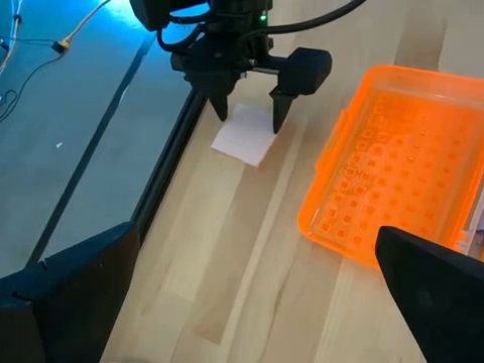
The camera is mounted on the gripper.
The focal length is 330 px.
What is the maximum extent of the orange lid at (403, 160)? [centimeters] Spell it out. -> Twenty-two centimetres
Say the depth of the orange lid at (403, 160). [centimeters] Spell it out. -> Thirty-four centimetres
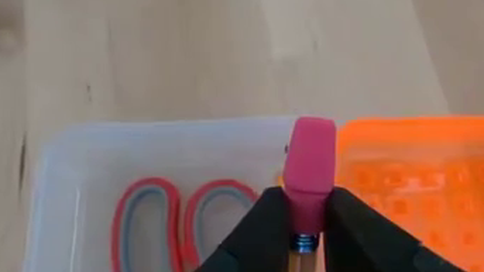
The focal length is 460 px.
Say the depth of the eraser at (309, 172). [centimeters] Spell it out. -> Ten centimetres
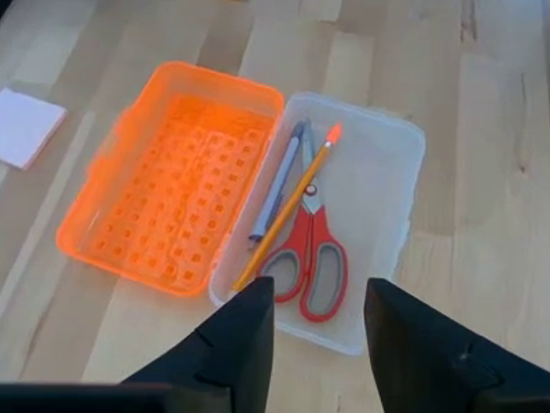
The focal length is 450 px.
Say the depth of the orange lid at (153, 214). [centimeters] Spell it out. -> Forty-one centimetres
